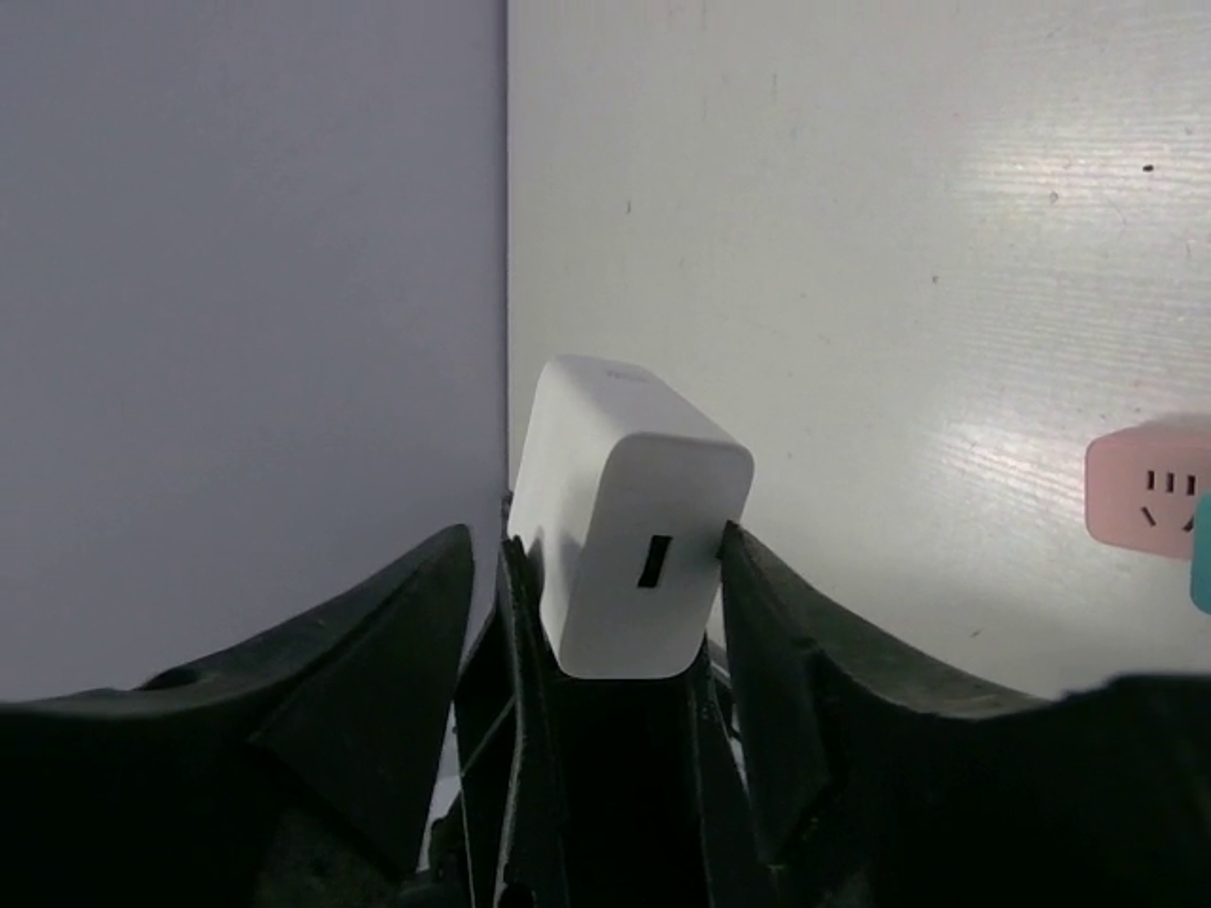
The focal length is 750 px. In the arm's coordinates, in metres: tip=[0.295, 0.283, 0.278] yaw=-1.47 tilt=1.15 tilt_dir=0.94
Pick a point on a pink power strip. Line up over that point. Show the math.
Pink power strip: at (1149, 488)
Where the gripper would land: (594, 542)
Error right in the picture ≈ -0.002 m
Error up in the picture ≈ -0.023 m (measured parallel to the ground, though from here the point appears above the landing spot)
Picture right, in the arm's axes = (cos(yaw), sin(yaw)) = (cos(-1.47), sin(-1.47)) = (0.101, -0.995)
Picture up, in the arm's axes = (-sin(yaw), cos(yaw)) = (0.995, 0.101)
Move = error right × picture right + error up × picture up = -0.002 × (0.101, -0.995) + (-0.023) × (0.995, 0.101) = (-0.023, 0.000) m
Target = tip + move = (0.295, 0.283) + (-0.023, 0.000) = (0.272, 0.283) m
Length of the move = √((-0.023)² + 0.000²) = 0.023 m
Already lined up (within 0.02 m)? 0.023 ≥ 0.02, so no
